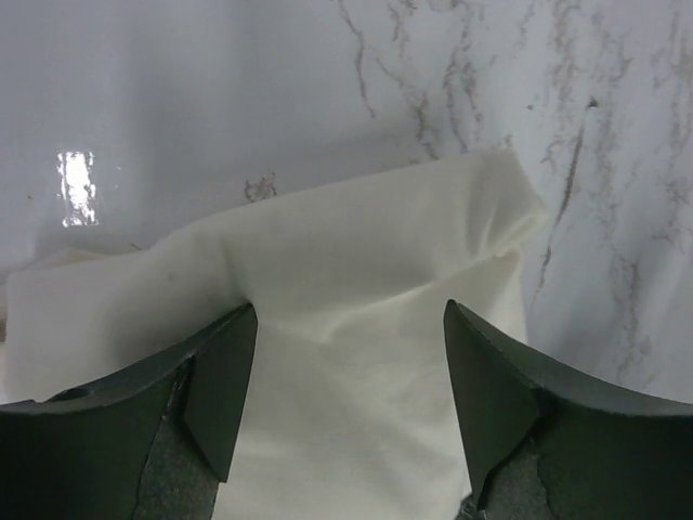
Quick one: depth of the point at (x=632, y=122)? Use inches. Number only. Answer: 8.4
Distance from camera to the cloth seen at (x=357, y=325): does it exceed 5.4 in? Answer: Yes.
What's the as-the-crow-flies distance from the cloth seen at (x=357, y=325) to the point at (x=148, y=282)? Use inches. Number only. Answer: 3.3
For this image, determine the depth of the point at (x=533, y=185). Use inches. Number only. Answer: 8.1
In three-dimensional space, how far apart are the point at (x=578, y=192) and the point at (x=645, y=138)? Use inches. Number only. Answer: 1.9
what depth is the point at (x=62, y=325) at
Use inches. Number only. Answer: 5.6
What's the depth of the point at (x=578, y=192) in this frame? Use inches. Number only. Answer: 8.6
